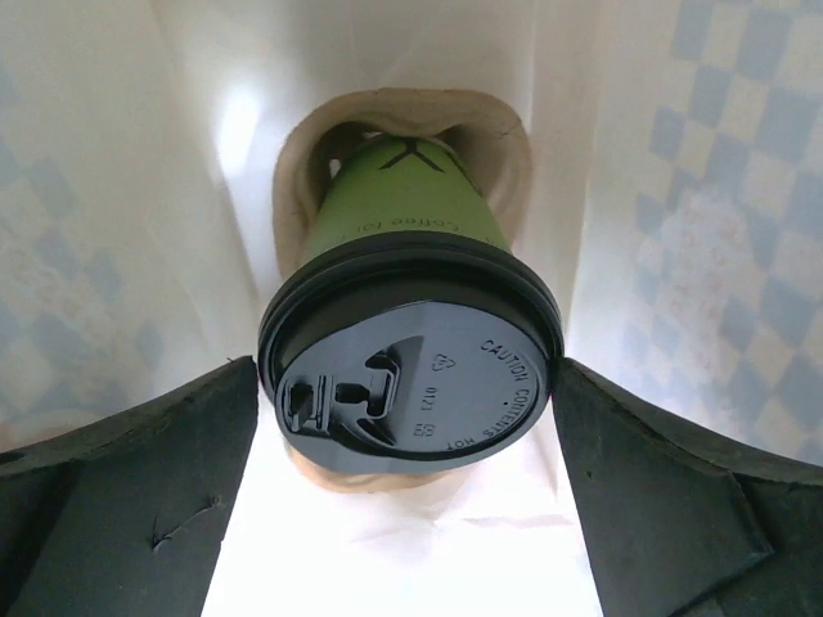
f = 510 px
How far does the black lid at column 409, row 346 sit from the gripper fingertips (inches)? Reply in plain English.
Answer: The gap between the jaw tips and the black lid at column 409, row 346 is about 1.1 in.
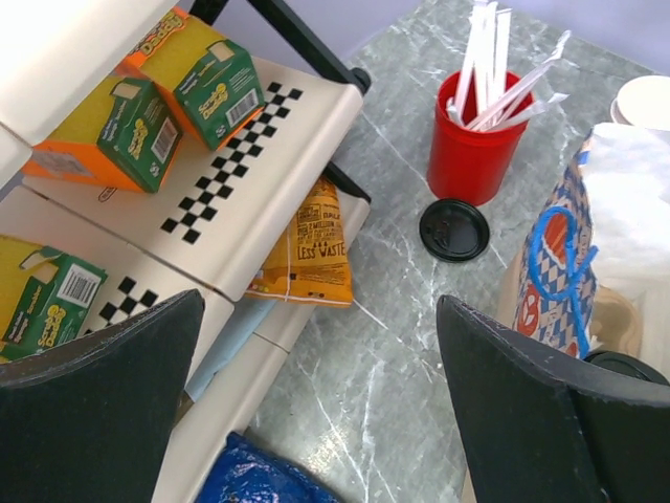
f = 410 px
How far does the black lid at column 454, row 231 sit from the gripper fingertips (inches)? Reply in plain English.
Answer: The gap between the jaw tips and the black lid at column 454, row 231 is about 17.1 in.
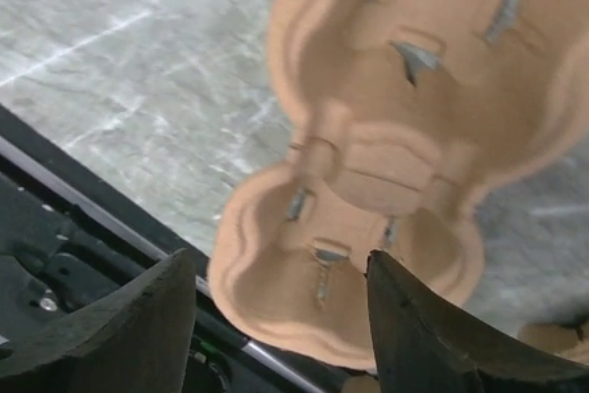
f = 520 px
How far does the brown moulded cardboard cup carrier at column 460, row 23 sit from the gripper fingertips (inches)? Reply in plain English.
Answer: The gap between the jaw tips and the brown moulded cardboard cup carrier at column 460, row 23 is about 4.4 in.
